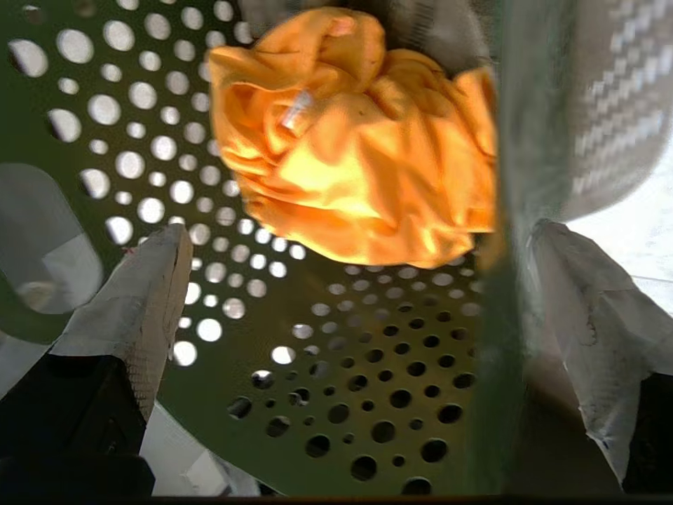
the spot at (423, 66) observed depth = 27.6 centimeters
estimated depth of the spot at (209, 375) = 37.0 centimeters
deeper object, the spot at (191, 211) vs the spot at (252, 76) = the spot at (191, 211)
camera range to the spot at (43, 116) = 26.7 centimeters
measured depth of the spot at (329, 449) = 33.0 centimeters
